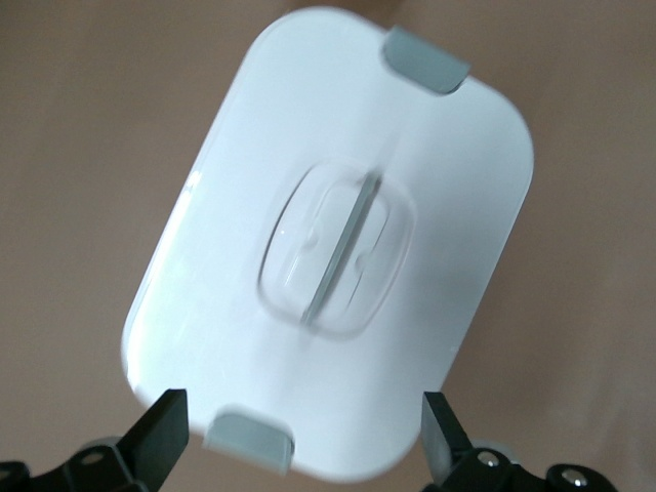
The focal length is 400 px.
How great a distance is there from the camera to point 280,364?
29.8cm

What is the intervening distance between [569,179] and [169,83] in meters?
0.427

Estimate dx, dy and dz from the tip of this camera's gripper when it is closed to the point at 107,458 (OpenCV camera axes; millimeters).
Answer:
(-50, -6, -58)

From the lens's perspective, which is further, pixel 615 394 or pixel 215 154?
pixel 615 394

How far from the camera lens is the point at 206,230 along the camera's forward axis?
0.944ft

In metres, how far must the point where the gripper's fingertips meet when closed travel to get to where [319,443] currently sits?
0.163

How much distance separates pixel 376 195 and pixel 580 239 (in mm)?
262

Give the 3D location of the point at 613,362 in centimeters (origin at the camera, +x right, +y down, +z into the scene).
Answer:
(31.5, 12.5, 44.0)

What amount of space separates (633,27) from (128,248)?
57.5 centimetres

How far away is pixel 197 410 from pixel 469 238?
0.808 feet

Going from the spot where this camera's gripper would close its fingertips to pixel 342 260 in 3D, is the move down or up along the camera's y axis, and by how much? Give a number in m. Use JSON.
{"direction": "up", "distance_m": 0.054}

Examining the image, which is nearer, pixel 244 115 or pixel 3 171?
pixel 244 115

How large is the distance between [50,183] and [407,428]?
0.424 m

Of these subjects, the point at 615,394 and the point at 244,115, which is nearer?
the point at 244,115

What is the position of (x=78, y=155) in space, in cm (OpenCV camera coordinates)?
(-26.5, -10.0, 41.2)

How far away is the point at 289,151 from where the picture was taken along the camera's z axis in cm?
29.0

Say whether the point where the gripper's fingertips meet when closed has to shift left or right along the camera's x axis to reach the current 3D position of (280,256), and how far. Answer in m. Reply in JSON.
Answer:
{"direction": "left", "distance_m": 0.028}

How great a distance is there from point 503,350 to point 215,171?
0.351m

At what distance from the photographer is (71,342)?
422 millimetres

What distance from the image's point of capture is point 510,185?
12.38 inches

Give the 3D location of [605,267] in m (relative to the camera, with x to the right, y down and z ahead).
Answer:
(0.296, 0.018, 0.426)

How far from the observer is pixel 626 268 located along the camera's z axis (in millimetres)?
427

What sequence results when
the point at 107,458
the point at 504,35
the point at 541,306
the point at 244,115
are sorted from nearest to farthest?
the point at 107,458 < the point at 244,115 < the point at 504,35 < the point at 541,306

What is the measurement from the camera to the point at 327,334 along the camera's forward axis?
0.302 meters

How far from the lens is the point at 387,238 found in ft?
0.996

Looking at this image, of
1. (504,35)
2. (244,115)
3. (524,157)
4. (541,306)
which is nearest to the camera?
(244,115)

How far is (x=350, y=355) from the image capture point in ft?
0.996
